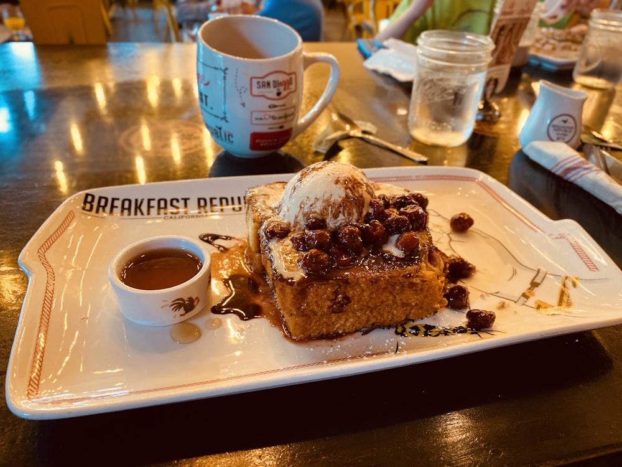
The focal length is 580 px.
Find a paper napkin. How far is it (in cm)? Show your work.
Pixel: (394, 60)
Edges: (363, 61), (416, 61)
Apparent size = 416 - 363 = 53 px
Actual size: about 6.4 cm
Depth = focal length * actual size / apparent size = 580 * 6.4 / 53 = 70.0 cm
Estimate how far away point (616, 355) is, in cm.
33.6
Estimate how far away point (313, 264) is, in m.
0.332
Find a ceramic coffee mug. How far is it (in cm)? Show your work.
Pixel: (255, 83)
Edges: (236, 15), (273, 150)
Apparent size = sqrt((273 - 236)^2 + (150 - 15)^2) = 140 px
Actual size: about 11.2 cm
Depth = focal length * actual size / apparent size = 580 * 11.2 / 140 = 46.4 cm
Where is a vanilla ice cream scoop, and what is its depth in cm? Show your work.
Pixel: (326, 195)
Edges: (276, 206), (372, 187)
Apparent size = sqrt((372 - 276)^2 + (206 - 187)^2) = 98 px
Actual size: about 6.1 cm
Depth = focal length * actual size / apparent size = 580 * 6.1 / 98 = 36.1 cm
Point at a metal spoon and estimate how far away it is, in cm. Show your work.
Pixel: (373, 139)
Edges: (331, 117), (427, 163)
Apparent size = sqrt((427 - 331)^2 + (163 - 117)^2) = 106 px
Actual size: about 10.0 cm
Depth = focal length * actual size / apparent size = 580 * 10.0 / 106 = 54.7 cm
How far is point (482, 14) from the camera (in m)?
0.748
